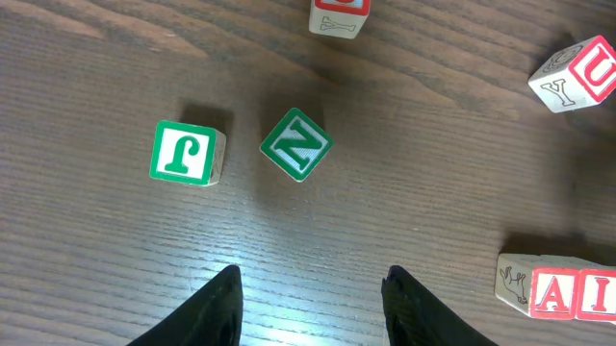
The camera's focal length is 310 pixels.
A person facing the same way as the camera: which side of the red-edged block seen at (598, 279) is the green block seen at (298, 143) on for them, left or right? Left
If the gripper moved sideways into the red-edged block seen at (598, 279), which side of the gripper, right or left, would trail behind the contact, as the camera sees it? Left
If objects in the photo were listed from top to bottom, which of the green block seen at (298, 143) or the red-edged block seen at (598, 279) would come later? The red-edged block
